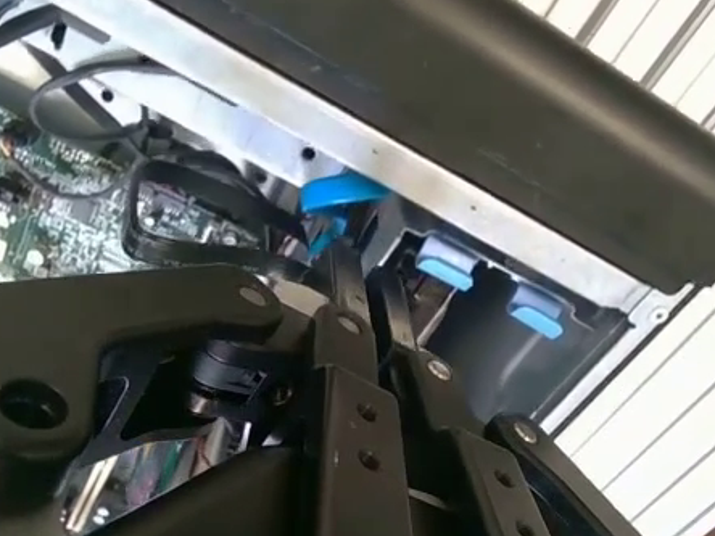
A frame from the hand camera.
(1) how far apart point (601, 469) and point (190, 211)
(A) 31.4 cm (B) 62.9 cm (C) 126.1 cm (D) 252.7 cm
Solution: (A)
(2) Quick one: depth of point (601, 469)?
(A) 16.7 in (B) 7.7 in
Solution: (A)
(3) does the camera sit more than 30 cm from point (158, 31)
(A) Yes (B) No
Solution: (B)
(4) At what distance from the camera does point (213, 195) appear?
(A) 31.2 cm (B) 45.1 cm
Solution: (A)
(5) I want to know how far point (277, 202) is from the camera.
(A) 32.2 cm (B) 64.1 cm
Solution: (A)
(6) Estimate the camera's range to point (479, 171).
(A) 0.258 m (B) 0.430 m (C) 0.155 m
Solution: (C)
